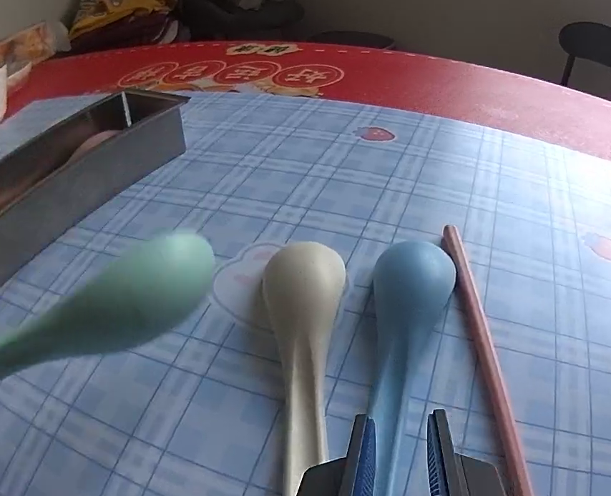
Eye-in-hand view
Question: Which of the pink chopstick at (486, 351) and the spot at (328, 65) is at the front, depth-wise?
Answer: pink chopstick at (486, 351)

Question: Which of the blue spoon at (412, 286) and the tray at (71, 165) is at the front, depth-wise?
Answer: blue spoon

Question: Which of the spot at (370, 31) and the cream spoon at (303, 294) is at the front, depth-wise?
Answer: cream spoon at (303, 294)

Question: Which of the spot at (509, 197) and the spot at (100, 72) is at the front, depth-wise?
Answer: spot at (509, 197)

